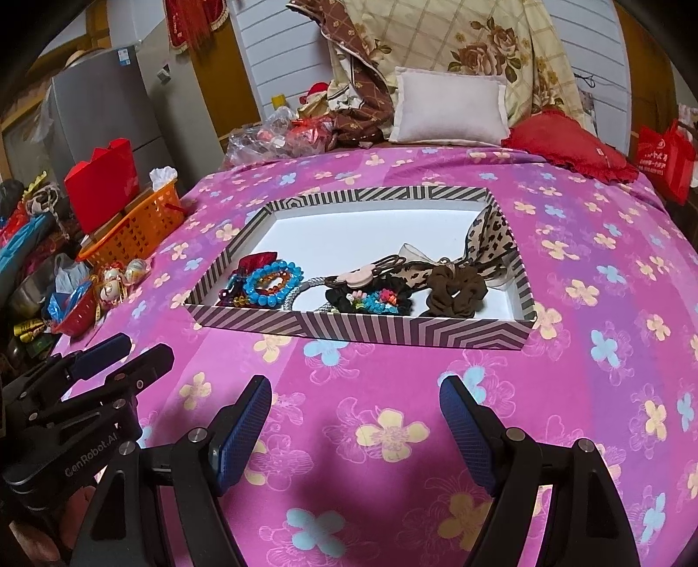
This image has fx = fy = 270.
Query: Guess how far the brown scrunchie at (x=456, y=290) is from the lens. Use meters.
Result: The depth is 0.201 m.
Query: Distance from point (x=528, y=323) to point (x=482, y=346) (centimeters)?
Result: Around 4.2 cm, point to point.
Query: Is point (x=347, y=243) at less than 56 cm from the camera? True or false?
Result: True.
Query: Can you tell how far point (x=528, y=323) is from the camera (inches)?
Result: It's about 6.1 in away.
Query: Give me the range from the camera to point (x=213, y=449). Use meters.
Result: About 0.067 m from the camera.
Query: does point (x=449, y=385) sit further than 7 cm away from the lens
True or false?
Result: True.
